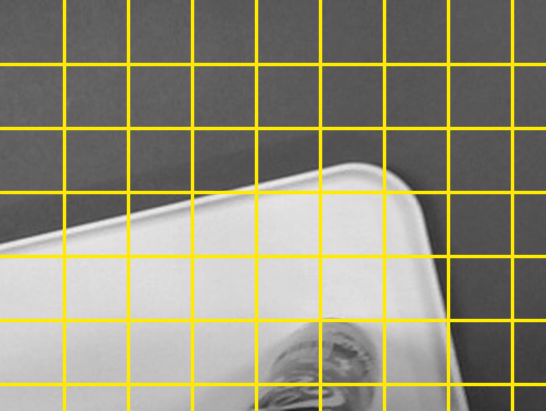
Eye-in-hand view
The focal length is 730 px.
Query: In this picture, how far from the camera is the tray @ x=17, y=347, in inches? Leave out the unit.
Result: 16.5
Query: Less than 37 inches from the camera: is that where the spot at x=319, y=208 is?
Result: Yes
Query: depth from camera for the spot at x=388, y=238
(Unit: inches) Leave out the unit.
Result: 14.5
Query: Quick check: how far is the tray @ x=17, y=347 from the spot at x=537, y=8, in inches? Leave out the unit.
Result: 12.8
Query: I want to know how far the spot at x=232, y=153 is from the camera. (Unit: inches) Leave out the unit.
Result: 15.1
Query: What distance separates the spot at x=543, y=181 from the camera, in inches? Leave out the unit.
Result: 13.8
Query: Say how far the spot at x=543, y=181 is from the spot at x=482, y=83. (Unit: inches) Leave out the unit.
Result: 2.3
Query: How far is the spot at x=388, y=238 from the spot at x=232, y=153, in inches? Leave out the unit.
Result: 3.6
